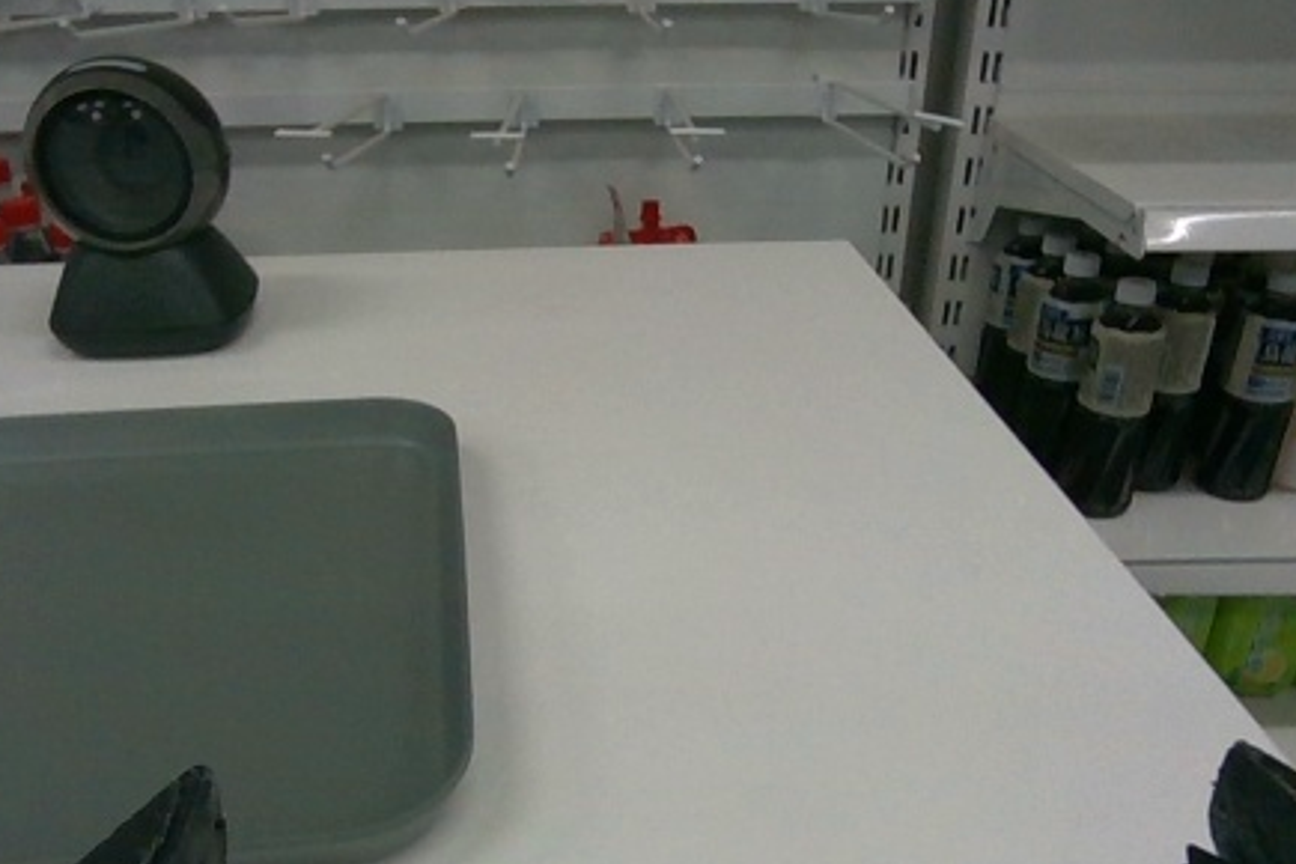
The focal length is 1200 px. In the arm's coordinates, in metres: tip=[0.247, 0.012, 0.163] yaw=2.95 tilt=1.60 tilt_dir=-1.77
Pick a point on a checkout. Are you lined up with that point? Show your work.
Checkout: at (814, 776)
Spot straight below the gripper: below the picture
Offset right in the picture ≈ 0.045 m
Offset up in the picture ≈ 0.186 m
Picture right, in the arm's axes = (cos(yaw), sin(yaw)) = (cos(2.95), sin(2.95)) = (-0.982, 0.190)
Picture up, in the arm's axes = (-sin(yaw), cos(yaw)) = (-0.190, -0.982)
Move = offset right · picture right + offset up · picture up = 0.045 · (-0.982, 0.190) + 0.186 · (-0.190, -0.982) = (-0.080, -0.174) m
New position = tip + move = (0.247, 0.012) + (-0.080, -0.174) = (0.167, -0.162) m
Distance to move = √((-0.080)² + (-0.174)²) = 0.192 m
Lined up (within 0.02 m)? 0.192 ≥ 0.02, so no
